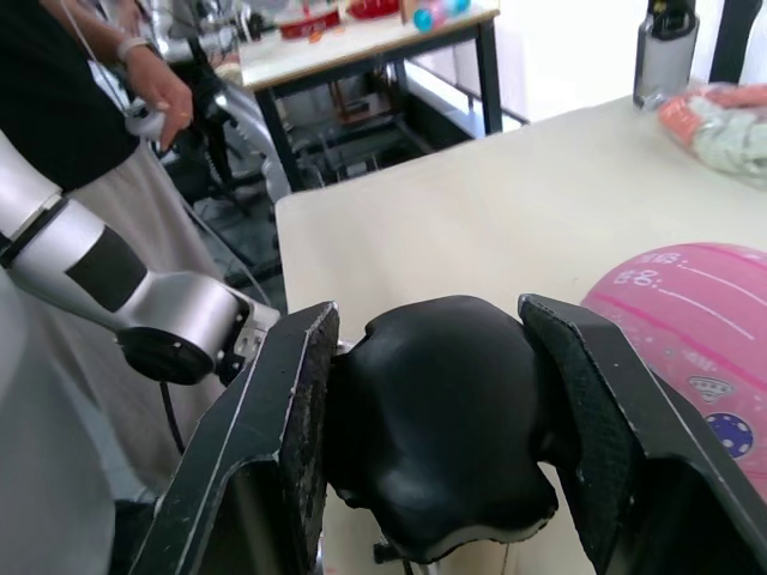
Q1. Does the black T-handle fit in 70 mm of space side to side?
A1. Yes.

